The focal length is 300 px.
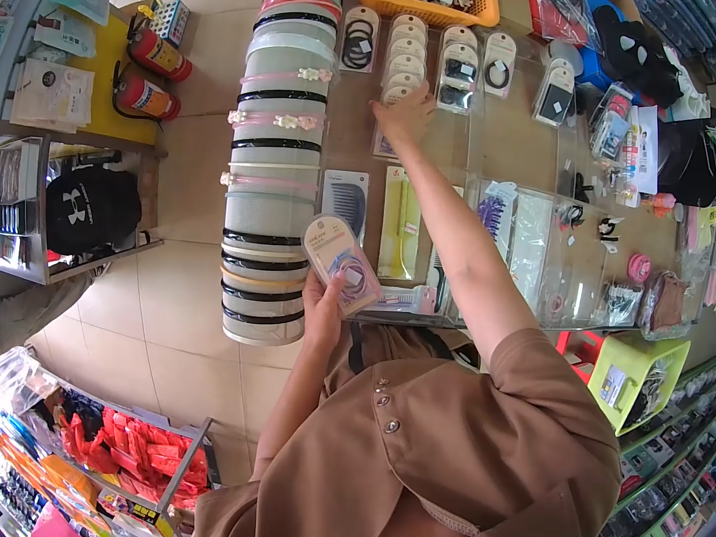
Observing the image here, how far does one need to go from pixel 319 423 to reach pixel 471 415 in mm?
143

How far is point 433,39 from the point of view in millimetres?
450

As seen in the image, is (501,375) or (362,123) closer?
(501,375)

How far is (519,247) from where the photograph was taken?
575 mm

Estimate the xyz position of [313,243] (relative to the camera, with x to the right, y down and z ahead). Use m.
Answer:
(-0.060, -0.035, 0.407)

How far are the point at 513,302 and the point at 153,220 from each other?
4.756 ft

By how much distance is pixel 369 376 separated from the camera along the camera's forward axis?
357 millimetres

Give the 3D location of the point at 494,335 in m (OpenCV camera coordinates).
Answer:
(0.129, 0.064, 0.260)

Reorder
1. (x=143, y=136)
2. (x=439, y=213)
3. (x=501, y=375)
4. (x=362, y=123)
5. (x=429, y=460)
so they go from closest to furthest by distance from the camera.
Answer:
1. (x=429, y=460)
2. (x=501, y=375)
3. (x=439, y=213)
4. (x=362, y=123)
5. (x=143, y=136)

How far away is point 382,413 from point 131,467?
186.6 cm

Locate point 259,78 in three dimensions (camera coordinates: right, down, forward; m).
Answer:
(-0.138, -0.273, 0.355)

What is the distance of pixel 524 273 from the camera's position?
0.609m

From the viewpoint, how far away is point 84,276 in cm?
97.5

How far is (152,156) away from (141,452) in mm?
1601

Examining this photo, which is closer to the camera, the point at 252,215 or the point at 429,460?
the point at 429,460

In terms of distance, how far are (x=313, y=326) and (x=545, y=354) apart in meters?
0.284

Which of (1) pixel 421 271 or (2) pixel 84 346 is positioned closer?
(1) pixel 421 271

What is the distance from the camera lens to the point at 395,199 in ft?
1.781

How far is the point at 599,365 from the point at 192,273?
188.9cm

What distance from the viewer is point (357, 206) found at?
21.43 inches

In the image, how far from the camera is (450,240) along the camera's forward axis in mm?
356

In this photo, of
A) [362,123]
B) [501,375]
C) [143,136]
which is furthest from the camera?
[143,136]

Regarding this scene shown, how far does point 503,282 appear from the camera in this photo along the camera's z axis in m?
0.299
